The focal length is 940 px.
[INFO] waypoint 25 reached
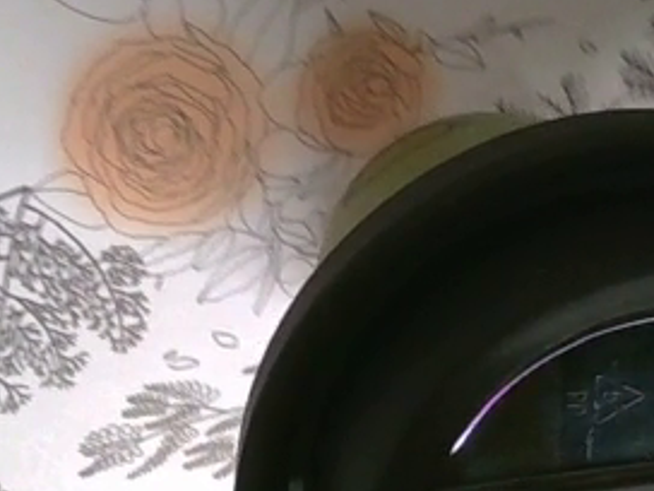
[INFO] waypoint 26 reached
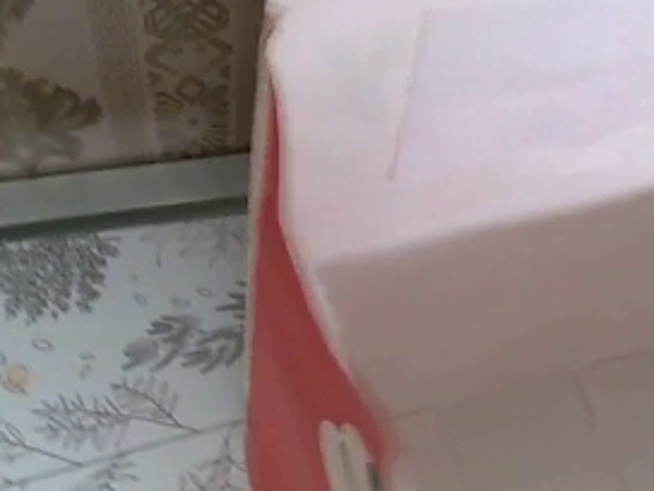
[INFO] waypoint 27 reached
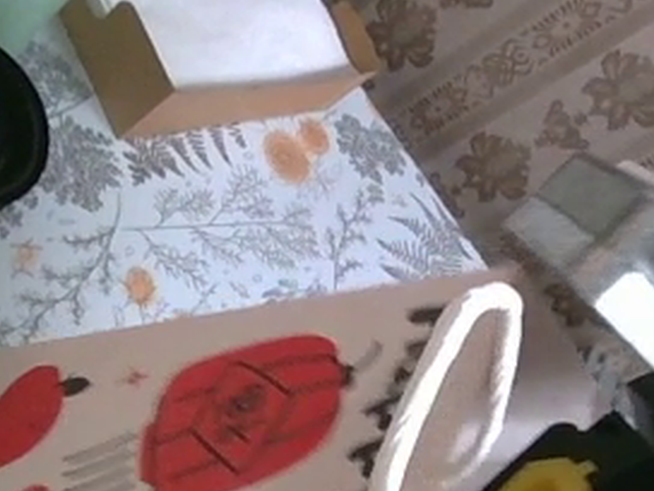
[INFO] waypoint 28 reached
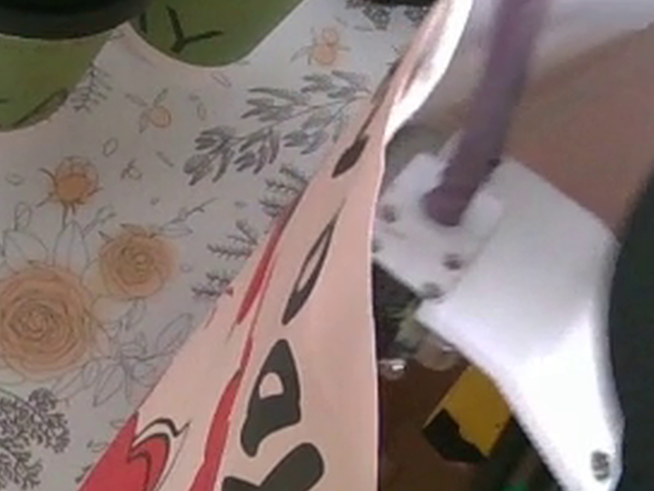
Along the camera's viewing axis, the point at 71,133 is 36.8 centimeters out.
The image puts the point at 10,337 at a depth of 33.3 centimeters.
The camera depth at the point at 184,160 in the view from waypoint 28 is 38.6 centimeters.
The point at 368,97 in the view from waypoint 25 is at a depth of 19.8 centimeters.
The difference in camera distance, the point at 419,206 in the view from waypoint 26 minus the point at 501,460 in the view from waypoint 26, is -14.3 centimeters.
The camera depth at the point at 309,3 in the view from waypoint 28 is 44.1 centimeters.
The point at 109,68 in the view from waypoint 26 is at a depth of 36.1 centimeters.
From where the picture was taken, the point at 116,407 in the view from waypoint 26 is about 35.5 centimeters away.
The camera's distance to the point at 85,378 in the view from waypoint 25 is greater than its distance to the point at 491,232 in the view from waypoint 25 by 11.1 centimeters.
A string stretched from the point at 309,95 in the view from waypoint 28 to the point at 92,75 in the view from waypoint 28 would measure 9.7 centimeters.
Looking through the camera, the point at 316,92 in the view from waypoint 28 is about 42.5 centimeters away.
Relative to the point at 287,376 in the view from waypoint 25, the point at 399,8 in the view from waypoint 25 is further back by 10.1 centimeters.
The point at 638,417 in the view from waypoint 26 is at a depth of 34.0 centimeters.
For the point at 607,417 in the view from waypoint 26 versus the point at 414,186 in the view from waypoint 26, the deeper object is the point at 607,417 in the view from waypoint 26.
